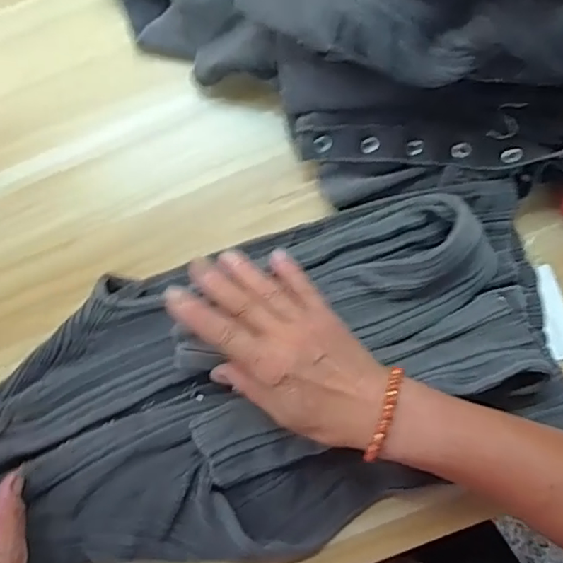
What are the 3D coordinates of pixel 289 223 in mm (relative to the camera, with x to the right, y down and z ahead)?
(7, -46, 461)

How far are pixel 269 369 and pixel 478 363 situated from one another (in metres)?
0.17

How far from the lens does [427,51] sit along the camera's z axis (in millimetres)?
391

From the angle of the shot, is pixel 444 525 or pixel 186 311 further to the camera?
pixel 444 525

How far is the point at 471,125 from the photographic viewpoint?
0.43 m

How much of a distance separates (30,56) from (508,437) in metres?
0.49

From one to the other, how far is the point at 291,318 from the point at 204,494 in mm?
159

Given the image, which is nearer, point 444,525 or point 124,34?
point 444,525

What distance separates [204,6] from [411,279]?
268 mm

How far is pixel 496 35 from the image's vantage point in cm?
36.3

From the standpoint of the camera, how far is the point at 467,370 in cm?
41.0

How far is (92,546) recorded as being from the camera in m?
0.42

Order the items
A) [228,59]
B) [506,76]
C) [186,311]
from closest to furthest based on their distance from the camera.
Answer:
[186,311] < [506,76] < [228,59]

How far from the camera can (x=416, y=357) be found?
0.43m

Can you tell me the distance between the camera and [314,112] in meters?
0.44

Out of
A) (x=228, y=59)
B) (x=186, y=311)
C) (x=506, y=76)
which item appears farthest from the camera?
(x=228, y=59)

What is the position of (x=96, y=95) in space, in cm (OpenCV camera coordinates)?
(-16.2, -16.1, 50.9)

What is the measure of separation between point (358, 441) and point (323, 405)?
0.111 ft

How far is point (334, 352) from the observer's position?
36.9 cm

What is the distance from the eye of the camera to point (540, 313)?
44.2cm

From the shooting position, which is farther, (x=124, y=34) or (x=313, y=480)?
(x=124, y=34)

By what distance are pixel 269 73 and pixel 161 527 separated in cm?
36.5

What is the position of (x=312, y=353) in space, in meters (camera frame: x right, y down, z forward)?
(0.020, 0.048, 0.362)
